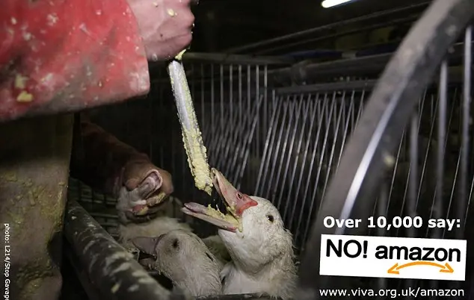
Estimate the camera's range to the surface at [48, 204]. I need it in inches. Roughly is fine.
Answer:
47in
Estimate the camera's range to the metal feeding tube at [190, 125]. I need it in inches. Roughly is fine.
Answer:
47in
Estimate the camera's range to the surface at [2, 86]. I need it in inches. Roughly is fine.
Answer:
39in
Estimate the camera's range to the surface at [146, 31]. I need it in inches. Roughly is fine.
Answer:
43in
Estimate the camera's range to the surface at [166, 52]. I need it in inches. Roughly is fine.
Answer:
44in
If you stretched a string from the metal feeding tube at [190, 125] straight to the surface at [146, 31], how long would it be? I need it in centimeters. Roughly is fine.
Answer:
17cm
